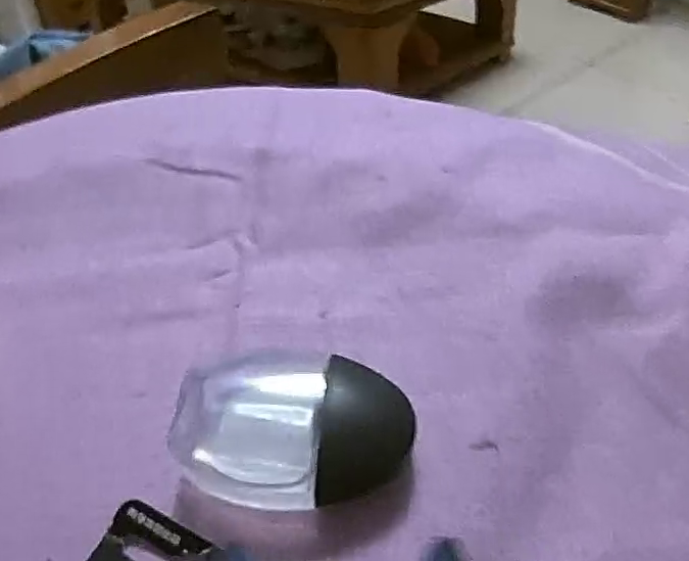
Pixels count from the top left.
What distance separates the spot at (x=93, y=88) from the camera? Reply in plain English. The spot at (x=93, y=88) sits 0.752 m from the camera.
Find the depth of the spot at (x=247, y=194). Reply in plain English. Measured from the camera, the spot at (x=247, y=194) is 0.206 m away.
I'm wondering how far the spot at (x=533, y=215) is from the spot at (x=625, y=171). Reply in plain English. The direct distance between the spot at (x=625, y=171) and the spot at (x=533, y=215) works out to 0.053 m.
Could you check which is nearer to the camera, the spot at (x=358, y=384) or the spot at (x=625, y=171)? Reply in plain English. When the spot at (x=358, y=384) and the spot at (x=625, y=171) are compared by distance to the camera, the closer is the spot at (x=358, y=384).
